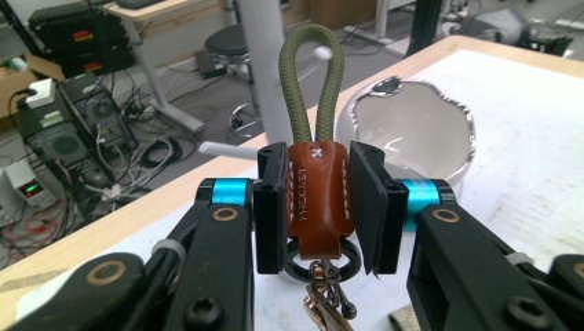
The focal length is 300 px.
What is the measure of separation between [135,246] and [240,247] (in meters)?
0.314

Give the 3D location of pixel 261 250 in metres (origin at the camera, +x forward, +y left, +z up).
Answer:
(0.085, 0.009, -0.024)

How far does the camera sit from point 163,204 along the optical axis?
0.376m

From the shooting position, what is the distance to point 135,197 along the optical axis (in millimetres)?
1250

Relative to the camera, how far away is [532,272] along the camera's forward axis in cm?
6.1

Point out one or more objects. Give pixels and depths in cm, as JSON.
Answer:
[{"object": "white bowl", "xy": [415, 134], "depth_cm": 34.0}, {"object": "keychain", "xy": [317, 188], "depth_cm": 10.1}]

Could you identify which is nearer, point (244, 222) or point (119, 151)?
point (244, 222)

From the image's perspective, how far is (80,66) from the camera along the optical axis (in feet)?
7.059

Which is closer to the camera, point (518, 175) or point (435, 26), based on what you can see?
point (518, 175)

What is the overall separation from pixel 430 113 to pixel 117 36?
2473 mm

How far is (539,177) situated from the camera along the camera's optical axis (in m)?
0.345

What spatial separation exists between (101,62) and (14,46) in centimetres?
46.6

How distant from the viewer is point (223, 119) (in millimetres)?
1645

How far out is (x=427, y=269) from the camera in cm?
7.4

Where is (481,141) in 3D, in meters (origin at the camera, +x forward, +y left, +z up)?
(0.400, -0.255, 0.033)

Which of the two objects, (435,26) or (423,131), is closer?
(423,131)

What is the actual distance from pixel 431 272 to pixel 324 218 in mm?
35

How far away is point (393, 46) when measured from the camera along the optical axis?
2220mm
